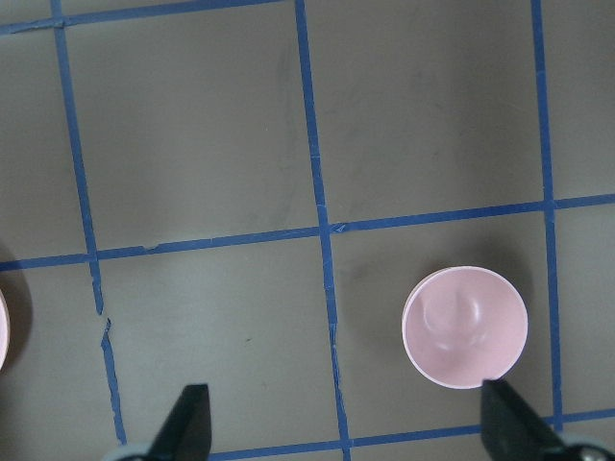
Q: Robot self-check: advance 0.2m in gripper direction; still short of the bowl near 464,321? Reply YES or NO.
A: YES.
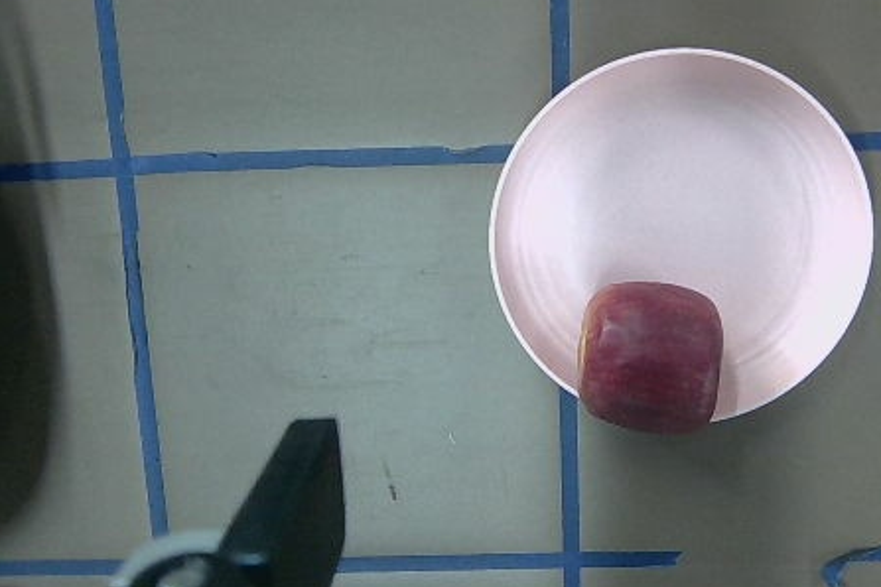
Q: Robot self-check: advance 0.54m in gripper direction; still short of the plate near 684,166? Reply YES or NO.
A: NO.
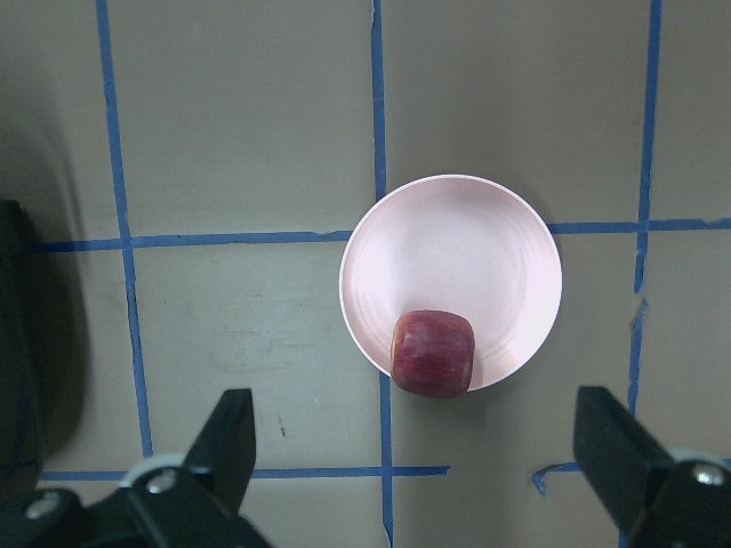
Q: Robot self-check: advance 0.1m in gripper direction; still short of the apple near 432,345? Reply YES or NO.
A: YES.
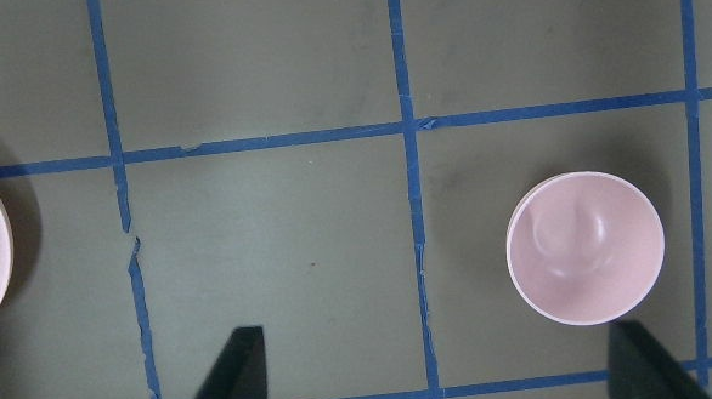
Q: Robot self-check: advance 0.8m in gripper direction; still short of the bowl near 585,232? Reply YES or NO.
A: NO.
